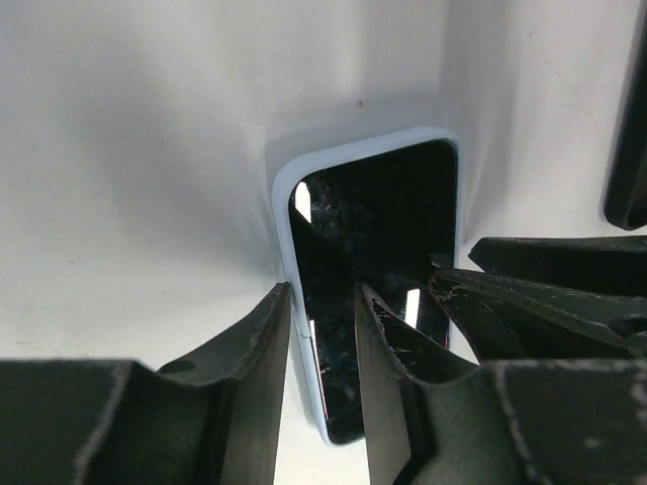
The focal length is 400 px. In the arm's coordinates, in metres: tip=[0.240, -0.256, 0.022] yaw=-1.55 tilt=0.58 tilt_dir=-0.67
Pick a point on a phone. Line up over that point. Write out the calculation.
Phone: at (367, 207)
Going straight down, the gripper lands at: (311, 281)
Offset right in the image ≈ 0.024 m
Offset up in the image ≈ 0.027 m
Image right, in the arm's axes = (cos(yaw), sin(yaw)) = (cos(-1.55), sin(-1.55)) = (0.021, -1.000)
Image up, in the arm's axes = (-sin(yaw), cos(yaw)) = (1.000, 0.021)
Move = offset right × image right + offset up × image up = 0.024 × (0.021, -1.000) + 0.027 × (1.000, 0.021) = (0.028, -0.023) m
Target = tip + move = (0.240, -0.256) + (0.028, -0.023) = (0.268, -0.279) m
Distance to move = √(0.028² + (-0.023)²) = 0.036 m
Lined up already (within 0.02 m)? 0.036 ≥ 0.02, so no
